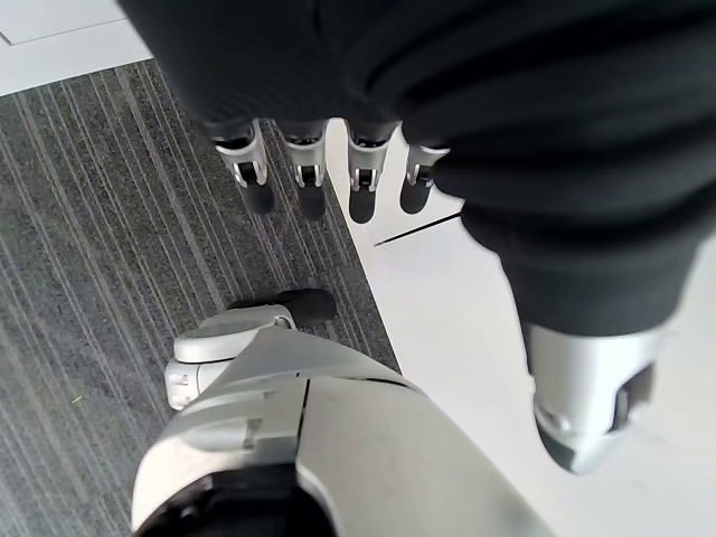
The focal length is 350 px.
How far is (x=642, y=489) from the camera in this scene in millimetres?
233

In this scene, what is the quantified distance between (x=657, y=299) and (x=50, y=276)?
29.53 inches

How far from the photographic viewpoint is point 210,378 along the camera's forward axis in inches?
9.75

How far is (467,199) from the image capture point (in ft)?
0.208

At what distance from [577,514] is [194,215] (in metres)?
0.668

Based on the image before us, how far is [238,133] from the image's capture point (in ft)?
0.388

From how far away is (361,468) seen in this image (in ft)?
0.254

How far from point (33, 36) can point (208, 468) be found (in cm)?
73.1

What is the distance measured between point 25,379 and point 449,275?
0.676 m

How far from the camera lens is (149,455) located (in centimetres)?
9.9

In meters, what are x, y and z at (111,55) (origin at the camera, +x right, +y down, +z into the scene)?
(-0.423, -0.386, 0.574)

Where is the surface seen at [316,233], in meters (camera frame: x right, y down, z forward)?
(-0.097, -0.106, 0.664)

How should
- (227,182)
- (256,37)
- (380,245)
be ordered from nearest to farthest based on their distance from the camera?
(256,37) < (380,245) < (227,182)

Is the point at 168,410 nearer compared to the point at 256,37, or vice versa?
the point at 256,37

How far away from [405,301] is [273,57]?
0.476 m

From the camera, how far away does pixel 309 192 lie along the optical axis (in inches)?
6.92

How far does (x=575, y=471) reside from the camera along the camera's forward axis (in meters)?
0.070

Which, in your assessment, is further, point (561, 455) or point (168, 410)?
point (168, 410)

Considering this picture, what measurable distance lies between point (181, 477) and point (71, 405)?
66.4cm

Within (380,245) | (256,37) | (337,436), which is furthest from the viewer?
(380,245)

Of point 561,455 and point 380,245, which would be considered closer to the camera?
point 561,455

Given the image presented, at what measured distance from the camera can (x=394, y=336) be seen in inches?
25.87

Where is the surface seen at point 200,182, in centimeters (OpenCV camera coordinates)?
(-29.3, -18.7, 61.8)
